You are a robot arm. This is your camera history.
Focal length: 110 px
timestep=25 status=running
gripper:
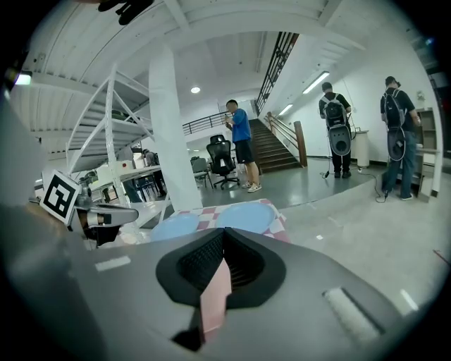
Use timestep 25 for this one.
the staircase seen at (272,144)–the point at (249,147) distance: 2.38 metres.
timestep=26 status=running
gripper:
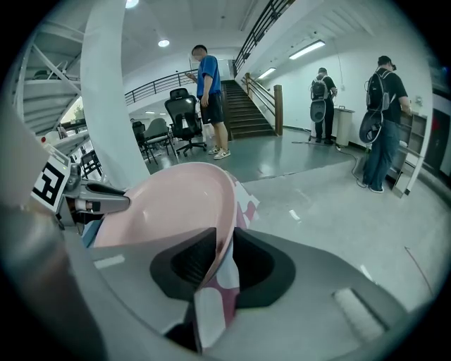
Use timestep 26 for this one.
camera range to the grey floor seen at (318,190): 0.73 metres.
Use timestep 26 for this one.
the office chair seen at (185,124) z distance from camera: 1.62 metres.
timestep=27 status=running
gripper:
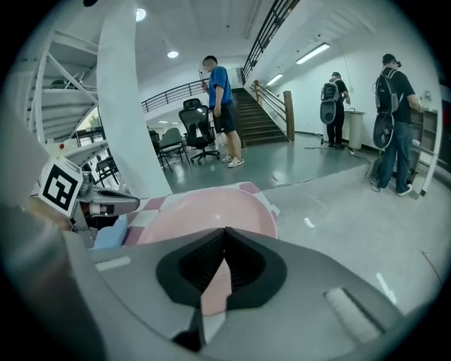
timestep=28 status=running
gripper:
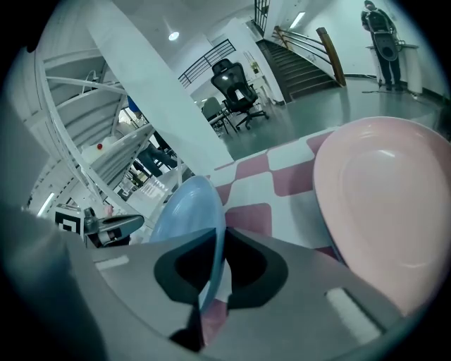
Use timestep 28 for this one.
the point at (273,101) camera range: 2.08 metres.
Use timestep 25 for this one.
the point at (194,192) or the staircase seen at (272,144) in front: The point at (194,192).
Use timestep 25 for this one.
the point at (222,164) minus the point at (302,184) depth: 0.68 metres.
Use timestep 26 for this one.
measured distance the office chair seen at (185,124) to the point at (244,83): 3.91 metres.
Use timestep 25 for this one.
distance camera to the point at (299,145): 2.44 metres.
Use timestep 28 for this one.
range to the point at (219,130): 3.04 metres.
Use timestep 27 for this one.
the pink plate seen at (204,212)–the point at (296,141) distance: 2.83 metres.
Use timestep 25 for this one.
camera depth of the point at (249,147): 1.68 metres.
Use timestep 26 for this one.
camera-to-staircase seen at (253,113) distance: 2.91 metres.
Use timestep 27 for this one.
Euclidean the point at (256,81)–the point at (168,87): 4.70 metres.
